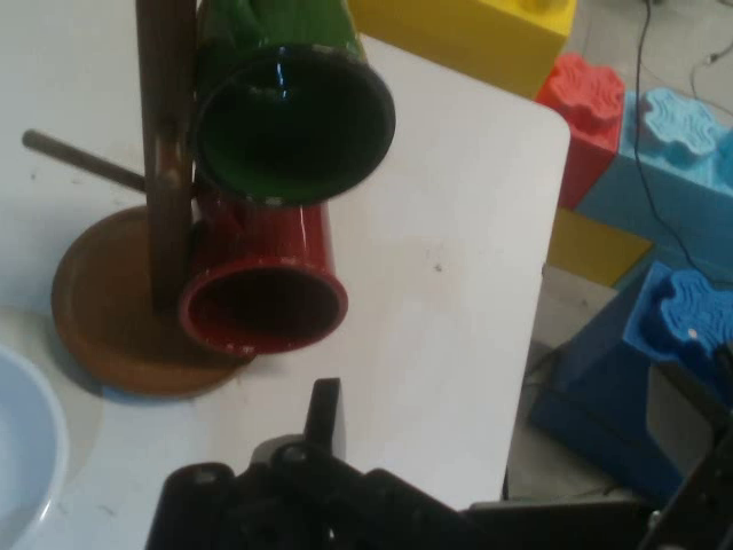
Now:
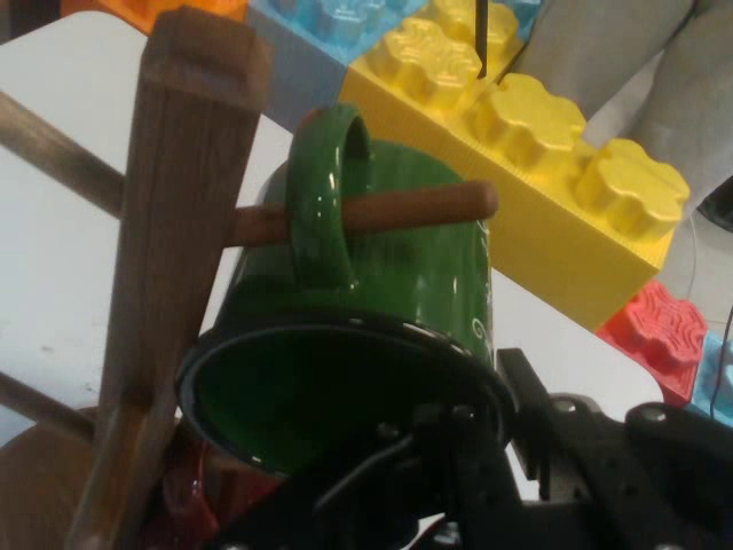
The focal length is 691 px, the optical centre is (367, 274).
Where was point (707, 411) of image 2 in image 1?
[632, 157]
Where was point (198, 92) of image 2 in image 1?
out of view
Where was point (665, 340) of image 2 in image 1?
[588, 104]
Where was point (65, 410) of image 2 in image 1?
[119, 170]
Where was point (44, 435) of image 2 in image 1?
[97, 235]
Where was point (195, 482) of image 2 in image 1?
[218, 202]
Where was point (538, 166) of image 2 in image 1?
out of view
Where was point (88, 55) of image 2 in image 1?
out of view
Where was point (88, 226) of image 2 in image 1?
[72, 86]
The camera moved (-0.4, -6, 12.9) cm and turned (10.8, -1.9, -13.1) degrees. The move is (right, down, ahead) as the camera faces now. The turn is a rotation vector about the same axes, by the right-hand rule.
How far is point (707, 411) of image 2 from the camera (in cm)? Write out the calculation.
Match in image 1: (632, 157)
Lens distortion: small
Corrected for the turn = (632, 157) rotated by (-10.8, 1.9, 13.1) degrees = (662, 353)
Parallax in y = 353 - 411 = -58 px
Pixels from centre = 353 - 274 = 79 px
Depth = (focal length × move down - pixels from centre × move ahead) / parallax = (691 × (-6) - 79 × 12.9) / (-58) = (-4146 - 1019.1) / (-58) = -5165.1 / (-58) = 89.1 cm
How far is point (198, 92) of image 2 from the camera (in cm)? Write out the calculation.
Match in image 1: out of view, so can't triangulate
Depth ≈ 12.6 cm
